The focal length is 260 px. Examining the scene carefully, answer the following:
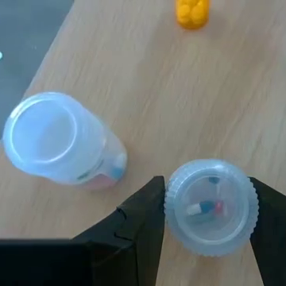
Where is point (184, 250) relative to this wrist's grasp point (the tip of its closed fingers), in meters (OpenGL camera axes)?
(-0.005, -0.039, -0.032)

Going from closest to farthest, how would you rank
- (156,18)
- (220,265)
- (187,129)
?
(220,265) → (187,129) → (156,18)

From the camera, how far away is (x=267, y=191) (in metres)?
0.085

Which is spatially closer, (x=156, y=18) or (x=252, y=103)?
(x=252, y=103)

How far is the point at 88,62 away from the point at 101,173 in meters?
0.085

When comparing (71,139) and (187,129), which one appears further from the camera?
(187,129)

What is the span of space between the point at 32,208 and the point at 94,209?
37 mm

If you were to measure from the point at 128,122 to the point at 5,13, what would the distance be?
4.694 ft

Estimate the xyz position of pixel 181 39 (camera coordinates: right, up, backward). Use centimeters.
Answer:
(2.6, 6.8, -16.7)

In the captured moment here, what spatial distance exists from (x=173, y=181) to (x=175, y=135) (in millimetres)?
67

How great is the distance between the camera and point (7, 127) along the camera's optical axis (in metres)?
0.103

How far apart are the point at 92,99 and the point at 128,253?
0.424ft

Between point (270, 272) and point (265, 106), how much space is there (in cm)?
10.3

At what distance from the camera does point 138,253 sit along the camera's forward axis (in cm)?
5.9

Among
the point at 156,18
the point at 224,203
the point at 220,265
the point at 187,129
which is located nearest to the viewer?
the point at 224,203

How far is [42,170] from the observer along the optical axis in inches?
3.94

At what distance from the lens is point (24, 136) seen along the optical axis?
3.93 inches

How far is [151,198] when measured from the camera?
0.082 meters

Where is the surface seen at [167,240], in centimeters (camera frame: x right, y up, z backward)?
(1.4, -5.4, -14.2)

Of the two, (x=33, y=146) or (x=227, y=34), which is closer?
(x=33, y=146)

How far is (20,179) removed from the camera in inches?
6.48

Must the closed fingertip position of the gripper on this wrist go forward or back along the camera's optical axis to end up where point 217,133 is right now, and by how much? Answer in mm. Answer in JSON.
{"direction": "forward", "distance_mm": 42}

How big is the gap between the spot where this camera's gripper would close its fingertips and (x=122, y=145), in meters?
0.064

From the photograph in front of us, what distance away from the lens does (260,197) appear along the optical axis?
81 millimetres

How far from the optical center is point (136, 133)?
0.158 m

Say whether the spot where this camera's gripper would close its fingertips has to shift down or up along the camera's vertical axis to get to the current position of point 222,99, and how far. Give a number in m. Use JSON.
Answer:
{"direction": "up", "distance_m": 0.047}

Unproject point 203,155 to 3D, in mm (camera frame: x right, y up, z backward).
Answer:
(36, -7, -147)
